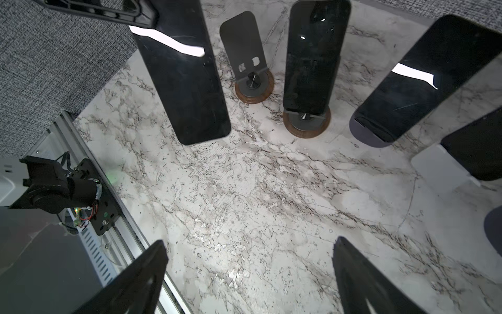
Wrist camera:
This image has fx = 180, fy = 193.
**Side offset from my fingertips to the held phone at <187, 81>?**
Around 2.3 inches left.

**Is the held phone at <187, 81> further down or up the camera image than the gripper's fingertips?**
The held phone at <187, 81> is further up in the camera image.

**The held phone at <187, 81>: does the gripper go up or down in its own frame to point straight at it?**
It's up in the gripper's frame.

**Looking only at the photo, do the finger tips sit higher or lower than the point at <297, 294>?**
The finger tips are higher in the photo.

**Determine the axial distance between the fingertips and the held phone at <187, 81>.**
Around 5.6 inches to go.

